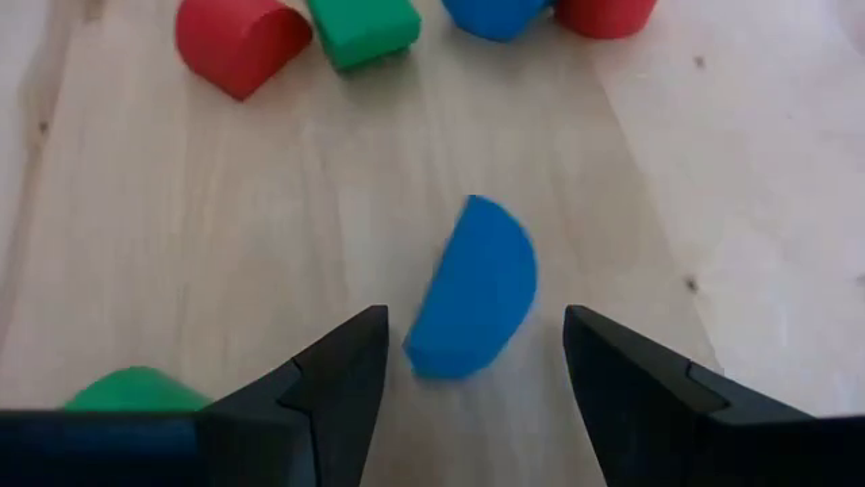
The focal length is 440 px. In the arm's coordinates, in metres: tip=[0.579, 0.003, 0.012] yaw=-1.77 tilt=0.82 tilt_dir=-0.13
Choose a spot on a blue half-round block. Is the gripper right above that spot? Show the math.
Blue half-round block: at (457, 319)
Going straight down, the gripper lands at: (478, 320)
Gap right in the image ≈ -0.005 m
Gap up in the image ≈ -0.002 m
Image right, in the arm's axes = (cos(yaw), sin(yaw)) = (cos(-1.77), sin(-1.77)) = (-0.198, -0.980)
Image up, in the arm's axes = (-sin(yaw), cos(yaw)) = (0.980, -0.198)
Move = gap right × image right + gap up × image up = -0.005 × (-0.198, -0.980) + (-0.002) × (0.980, -0.198) = (-0.001, 0.005) m
Goal = tip + move = (0.579, 0.003) + (-0.001, 0.005) = (0.578, 0.008) m
Distance to move = √((-0.001)² + 0.005²) = 0.005 m
Lined up (within 0.02 m)? 0.005 < 0.02, so yes
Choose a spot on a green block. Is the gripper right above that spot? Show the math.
Green block: at (368, 27)
Going straight down, the gripper lands at: (478, 320)
Gap right in the image ≈ -0.031 m
Gap up in the image ≈ 0.090 m
Image right, in the arm's axes = (cos(yaw), sin(yaw)) = (cos(-1.77), sin(-1.77)) = (-0.198, -0.980)
Image up, in the arm's axes = (-sin(yaw), cos(yaw)) = (0.980, -0.198)
Move = gap right × image right + gap up × image up = -0.031 × (-0.198, -0.980) + 0.090 × (0.980, -0.198) = (0.094, 0.013) m
Goal = tip + move = (0.579, 0.003) + (0.094, 0.013) = (0.673, 0.016) m
Distance to move = √(0.094² + 0.013²) = 0.095 m
Lined up (within 0.02 m)? 0.095 ≥ 0.02, so no
